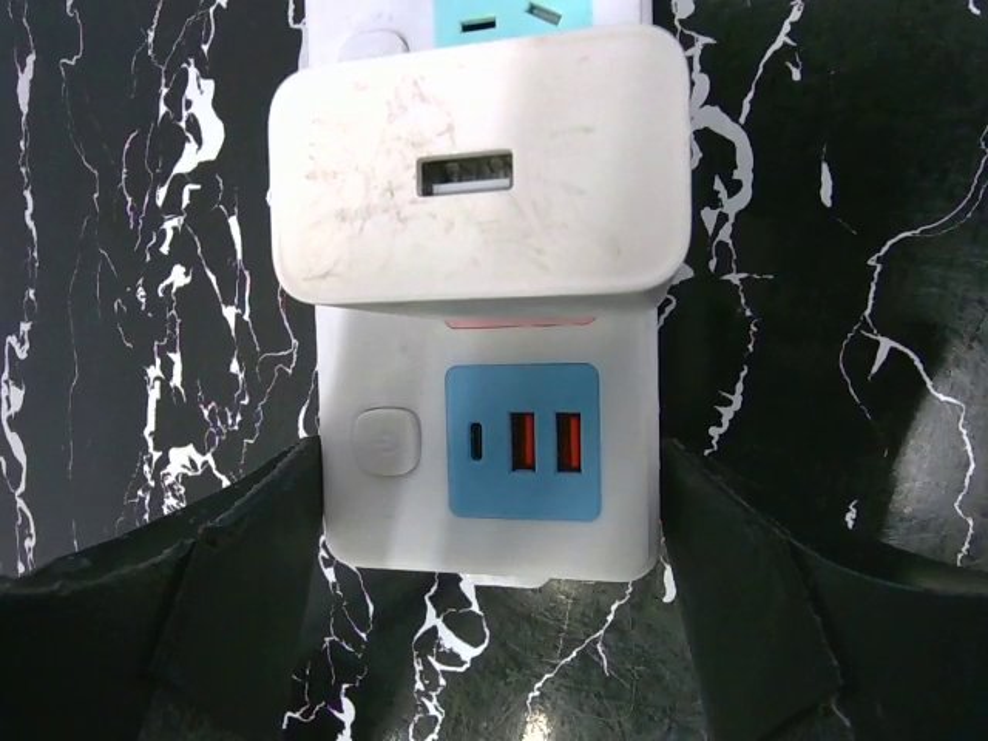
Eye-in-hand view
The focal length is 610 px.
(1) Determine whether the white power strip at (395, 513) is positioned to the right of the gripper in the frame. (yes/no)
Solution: No.
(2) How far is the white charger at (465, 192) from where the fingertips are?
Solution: Looks like 3.3 inches.
